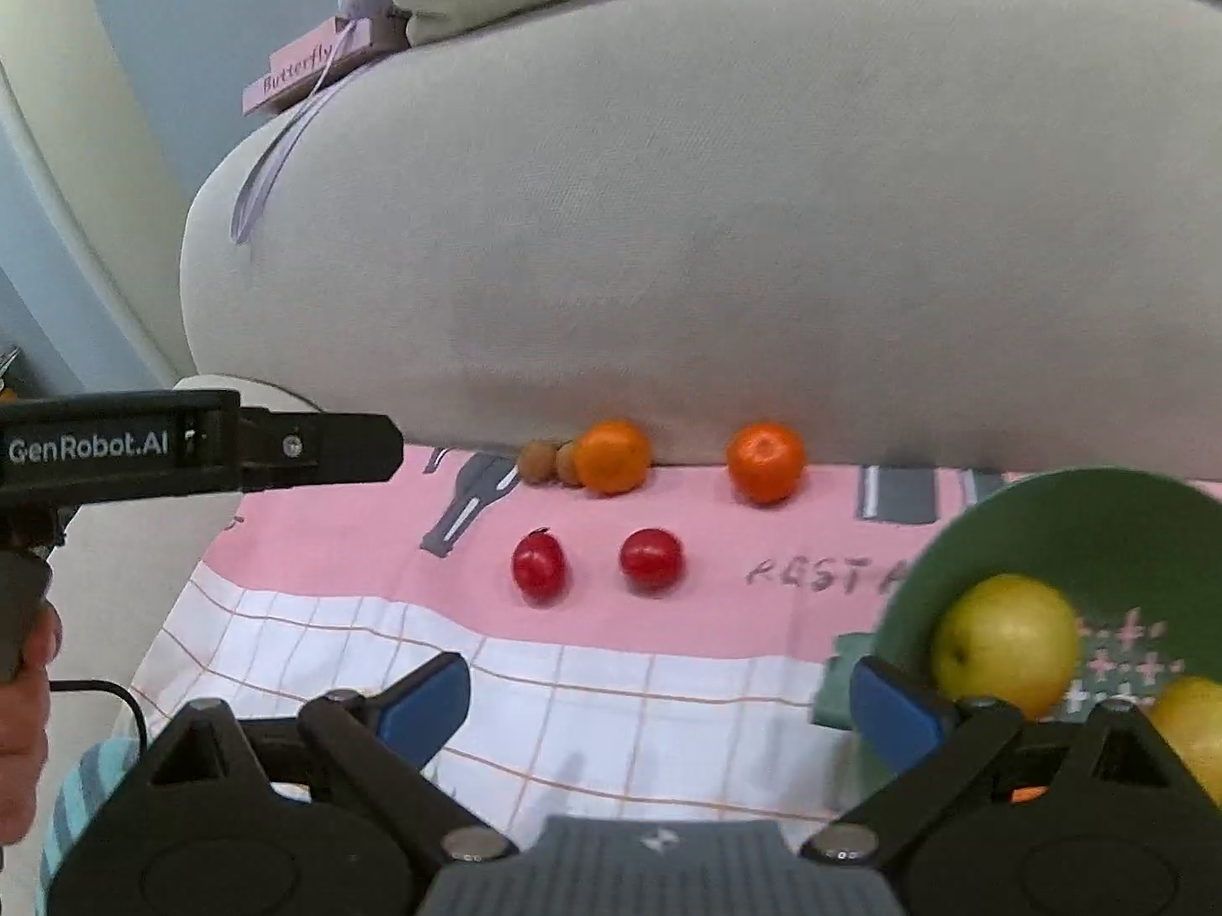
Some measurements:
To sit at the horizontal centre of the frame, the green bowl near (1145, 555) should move left.
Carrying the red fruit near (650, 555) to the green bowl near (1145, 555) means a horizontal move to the right in the frame.
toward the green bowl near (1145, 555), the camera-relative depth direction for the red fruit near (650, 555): closer
